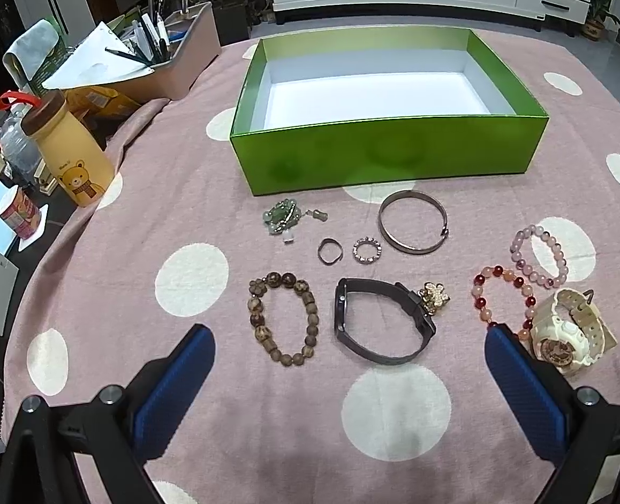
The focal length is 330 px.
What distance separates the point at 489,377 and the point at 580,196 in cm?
22.2

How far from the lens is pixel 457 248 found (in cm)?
25.0

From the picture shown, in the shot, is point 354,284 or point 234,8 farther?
point 234,8

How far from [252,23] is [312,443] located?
2.081 m

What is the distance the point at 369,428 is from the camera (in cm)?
19.3

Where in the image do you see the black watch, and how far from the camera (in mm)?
(380,321), 231 mm

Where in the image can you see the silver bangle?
[415,222]

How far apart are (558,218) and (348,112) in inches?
10.08

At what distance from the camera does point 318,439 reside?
194mm

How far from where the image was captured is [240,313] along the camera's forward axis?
9.83 inches

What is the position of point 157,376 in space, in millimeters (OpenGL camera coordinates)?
(-44, -35, -81)

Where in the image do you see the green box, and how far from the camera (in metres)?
[384,153], 0.263 metres

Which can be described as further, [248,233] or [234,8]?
[234,8]

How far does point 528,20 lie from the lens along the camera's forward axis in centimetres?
134.5

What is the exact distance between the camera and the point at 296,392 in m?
0.213

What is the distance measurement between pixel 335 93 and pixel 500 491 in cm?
44.0

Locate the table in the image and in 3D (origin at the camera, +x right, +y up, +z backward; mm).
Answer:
(615,117), at (472, 206, -310)

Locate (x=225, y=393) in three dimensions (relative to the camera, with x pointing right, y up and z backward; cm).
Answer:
(-6.3, -10.2, -21.8)

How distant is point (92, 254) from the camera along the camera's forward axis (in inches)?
11.75

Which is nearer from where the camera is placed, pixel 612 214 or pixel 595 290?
pixel 595 290

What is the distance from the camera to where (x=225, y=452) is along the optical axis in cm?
19.5
